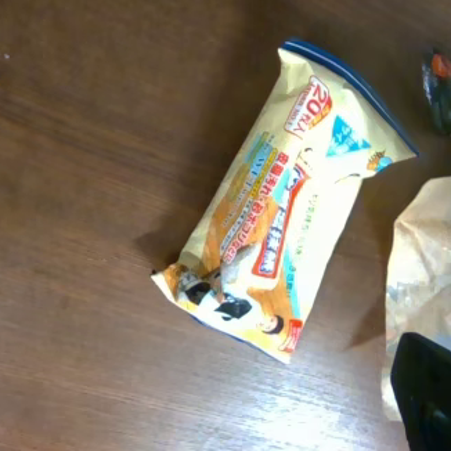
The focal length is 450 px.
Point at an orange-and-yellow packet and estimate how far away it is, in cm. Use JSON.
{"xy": [324, 139], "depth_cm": 30.6}
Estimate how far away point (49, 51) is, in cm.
30.8
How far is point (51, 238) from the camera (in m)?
0.328
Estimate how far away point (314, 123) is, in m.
0.294
